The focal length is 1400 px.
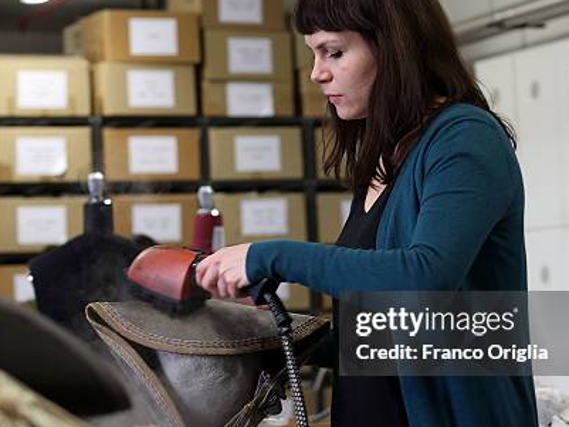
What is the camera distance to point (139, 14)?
7386 mm

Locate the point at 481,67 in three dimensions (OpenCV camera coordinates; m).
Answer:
(1.00, -0.74, 7.15)

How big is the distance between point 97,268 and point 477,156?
5.60 ft

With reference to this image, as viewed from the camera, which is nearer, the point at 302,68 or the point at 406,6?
the point at 406,6

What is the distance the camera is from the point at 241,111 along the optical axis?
7617mm

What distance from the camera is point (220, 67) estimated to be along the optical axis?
7.53m

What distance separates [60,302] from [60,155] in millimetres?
4165

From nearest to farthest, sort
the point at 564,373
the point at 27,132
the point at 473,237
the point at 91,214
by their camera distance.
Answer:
the point at 473,237 → the point at 564,373 → the point at 91,214 → the point at 27,132

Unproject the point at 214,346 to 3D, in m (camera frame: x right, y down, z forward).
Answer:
(-0.07, 0.14, 1.42)

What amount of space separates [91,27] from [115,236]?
4.50m

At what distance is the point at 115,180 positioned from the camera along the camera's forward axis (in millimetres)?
6795

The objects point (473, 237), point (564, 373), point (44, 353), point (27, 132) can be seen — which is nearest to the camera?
point (44, 353)

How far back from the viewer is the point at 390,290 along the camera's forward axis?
4.84 ft

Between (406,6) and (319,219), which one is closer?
(406,6)

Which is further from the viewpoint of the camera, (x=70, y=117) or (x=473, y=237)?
(x=70, y=117)

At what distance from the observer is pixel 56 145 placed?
7176mm

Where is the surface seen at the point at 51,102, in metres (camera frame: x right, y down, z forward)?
(-1.20, -0.57, 7.20)

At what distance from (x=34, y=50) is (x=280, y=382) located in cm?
894

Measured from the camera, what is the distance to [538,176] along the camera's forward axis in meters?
6.74

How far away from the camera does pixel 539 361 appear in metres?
1.70

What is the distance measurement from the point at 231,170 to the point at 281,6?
975mm

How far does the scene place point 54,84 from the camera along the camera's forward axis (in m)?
7.21

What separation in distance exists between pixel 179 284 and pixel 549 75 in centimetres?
540
